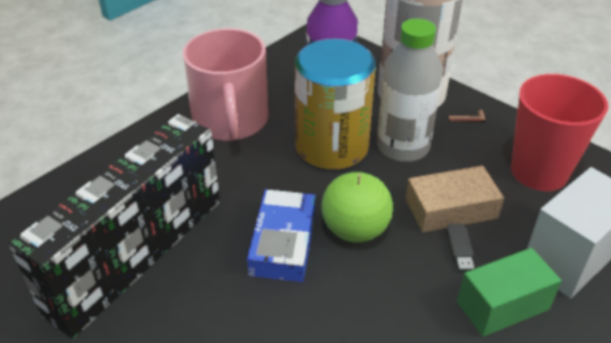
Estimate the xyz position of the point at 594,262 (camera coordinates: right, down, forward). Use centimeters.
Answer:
(22.8, 7.2, 53.2)

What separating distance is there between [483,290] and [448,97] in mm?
294

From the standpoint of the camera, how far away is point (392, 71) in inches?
23.67

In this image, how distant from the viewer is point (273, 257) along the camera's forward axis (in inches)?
21.26

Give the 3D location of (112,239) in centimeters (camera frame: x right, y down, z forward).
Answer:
(-14.9, 5.2, 50.1)

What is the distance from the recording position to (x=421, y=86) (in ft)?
1.957

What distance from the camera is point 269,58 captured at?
0.794m

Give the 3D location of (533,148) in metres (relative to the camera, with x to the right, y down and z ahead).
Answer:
(0.204, -0.022, 0.597)

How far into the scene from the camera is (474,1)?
7.428 feet

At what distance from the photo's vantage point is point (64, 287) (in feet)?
1.562

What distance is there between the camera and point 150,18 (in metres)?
2.190

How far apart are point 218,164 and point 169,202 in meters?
0.117

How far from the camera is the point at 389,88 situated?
61.2 cm

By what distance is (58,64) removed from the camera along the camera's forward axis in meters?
1.992

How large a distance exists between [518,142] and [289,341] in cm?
28.1
